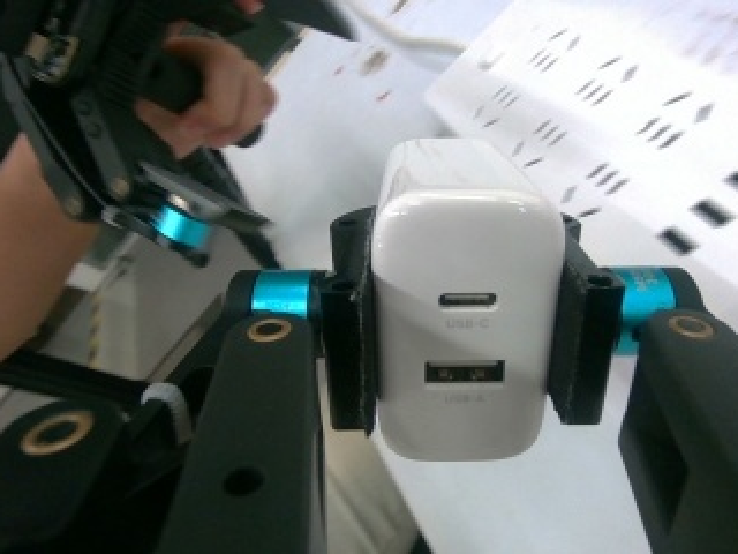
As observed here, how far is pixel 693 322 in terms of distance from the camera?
7.2 centimetres

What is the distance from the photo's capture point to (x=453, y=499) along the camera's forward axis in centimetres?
21.0

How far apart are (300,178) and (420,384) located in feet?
1.153

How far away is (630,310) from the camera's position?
3.19 inches

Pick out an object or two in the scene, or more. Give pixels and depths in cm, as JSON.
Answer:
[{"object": "white two-prong charger", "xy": [467, 296], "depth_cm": 8.6}, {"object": "power strip", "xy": [658, 128], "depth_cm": 18.4}]

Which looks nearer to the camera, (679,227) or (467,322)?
(467,322)

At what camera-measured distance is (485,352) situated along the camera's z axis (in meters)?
0.091

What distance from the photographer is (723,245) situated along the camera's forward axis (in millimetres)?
151

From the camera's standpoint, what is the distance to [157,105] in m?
0.229

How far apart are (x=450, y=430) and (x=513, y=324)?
0.025 metres

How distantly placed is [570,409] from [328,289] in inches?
1.92

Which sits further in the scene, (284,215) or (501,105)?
(284,215)

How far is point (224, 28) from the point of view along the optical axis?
8.07 inches

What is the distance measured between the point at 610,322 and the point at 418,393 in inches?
1.46

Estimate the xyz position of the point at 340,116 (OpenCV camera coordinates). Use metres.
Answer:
(-0.023, -0.135, 0.424)

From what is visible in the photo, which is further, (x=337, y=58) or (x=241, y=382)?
(x=337, y=58)

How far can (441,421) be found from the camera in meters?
0.097

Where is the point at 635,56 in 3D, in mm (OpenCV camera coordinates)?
(115, -95, 206)
